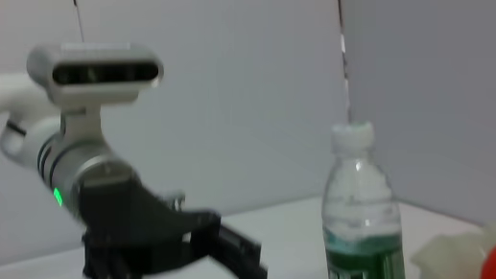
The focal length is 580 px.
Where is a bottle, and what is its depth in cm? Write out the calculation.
Position in the image: (362, 241)
Edges: (323, 239), (401, 232)
Apparent size = √((401 − 323)² + (239 − 232)²) = 78 px
Actual size ≈ 5.8 cm
Depth = focal length × actual size ÷ apparent size = 580 × 5.8 ÷ 78 = 43.1 cm
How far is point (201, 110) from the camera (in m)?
0.89
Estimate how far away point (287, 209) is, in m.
0.90
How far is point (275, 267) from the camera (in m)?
0.66
